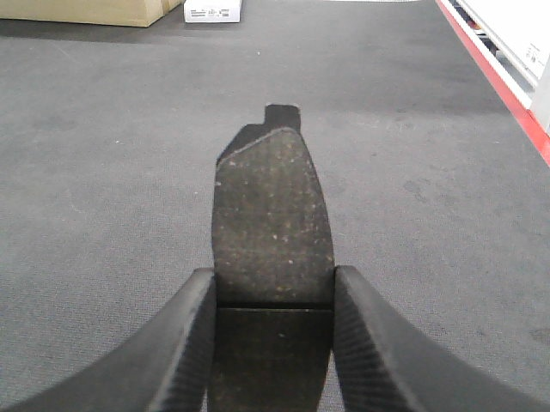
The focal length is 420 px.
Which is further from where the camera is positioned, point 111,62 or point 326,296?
point 111,62

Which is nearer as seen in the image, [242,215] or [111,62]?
[242,215]

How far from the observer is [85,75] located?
0.820m

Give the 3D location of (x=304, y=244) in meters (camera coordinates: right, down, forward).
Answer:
(0.009, 0.016, 0.128)

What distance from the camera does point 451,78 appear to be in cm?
81.1

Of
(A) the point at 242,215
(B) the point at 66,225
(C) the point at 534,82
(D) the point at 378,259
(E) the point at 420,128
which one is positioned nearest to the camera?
(A) the point at 242,215

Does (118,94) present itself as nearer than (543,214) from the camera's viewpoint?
No

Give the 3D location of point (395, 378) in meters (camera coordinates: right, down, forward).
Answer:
(0.019, 0.030, 0.069)

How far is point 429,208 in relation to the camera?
507 millimetres

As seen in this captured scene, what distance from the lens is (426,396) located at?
61mm

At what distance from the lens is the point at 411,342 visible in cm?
7.9

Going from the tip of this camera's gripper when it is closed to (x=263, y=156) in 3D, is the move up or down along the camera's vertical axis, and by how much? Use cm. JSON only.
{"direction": "up", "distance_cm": 4.1}

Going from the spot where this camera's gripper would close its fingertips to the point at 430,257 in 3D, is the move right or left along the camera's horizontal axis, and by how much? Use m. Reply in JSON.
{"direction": "right", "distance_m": 0.162}

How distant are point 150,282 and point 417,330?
1.220 feet

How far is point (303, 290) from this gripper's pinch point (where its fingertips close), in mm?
12

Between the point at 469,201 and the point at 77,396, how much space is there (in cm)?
52.7

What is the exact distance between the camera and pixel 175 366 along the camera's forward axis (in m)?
0.073

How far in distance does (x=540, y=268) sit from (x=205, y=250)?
0.342m

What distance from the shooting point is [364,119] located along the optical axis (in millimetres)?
683

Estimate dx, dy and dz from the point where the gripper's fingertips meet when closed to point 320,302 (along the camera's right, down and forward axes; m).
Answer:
(0.014, 0.003, 0.009)

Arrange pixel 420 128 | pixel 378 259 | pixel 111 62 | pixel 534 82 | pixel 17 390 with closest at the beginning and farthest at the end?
pixel 17 390 → pixel 378 259 → pixel 420 128 → pixel 534 82 → pixel 111 62

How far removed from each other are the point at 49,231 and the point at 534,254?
0.524m

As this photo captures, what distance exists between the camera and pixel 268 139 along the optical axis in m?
0.127

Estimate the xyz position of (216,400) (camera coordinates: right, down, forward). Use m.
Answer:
(-0.018, 0.066, 0.135)

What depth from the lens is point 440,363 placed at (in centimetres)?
7.2

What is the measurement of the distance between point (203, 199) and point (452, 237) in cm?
29.0

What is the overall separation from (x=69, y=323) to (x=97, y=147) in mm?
305
